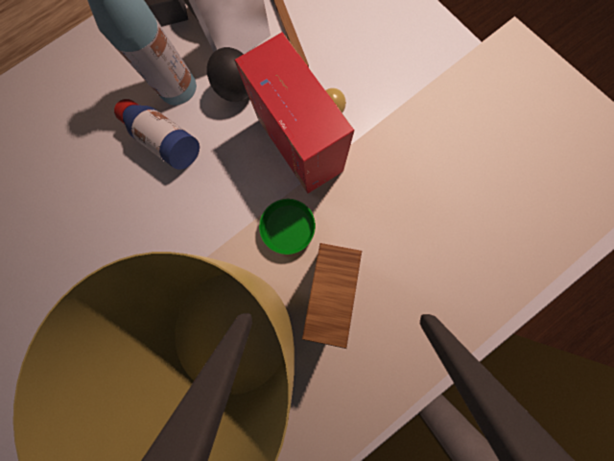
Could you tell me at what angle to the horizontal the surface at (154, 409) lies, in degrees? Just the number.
82

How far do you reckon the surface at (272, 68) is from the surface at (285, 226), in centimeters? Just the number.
15.9

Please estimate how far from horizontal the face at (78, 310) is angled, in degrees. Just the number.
88

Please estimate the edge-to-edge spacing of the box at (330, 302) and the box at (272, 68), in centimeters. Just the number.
7.1

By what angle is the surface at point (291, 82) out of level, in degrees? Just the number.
0

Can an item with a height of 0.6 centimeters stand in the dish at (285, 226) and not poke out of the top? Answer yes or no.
yes

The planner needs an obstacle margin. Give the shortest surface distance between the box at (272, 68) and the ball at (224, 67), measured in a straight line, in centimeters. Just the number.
2.1

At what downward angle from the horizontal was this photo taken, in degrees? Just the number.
81

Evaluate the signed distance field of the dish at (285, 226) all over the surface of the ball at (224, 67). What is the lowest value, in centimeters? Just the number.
13.8

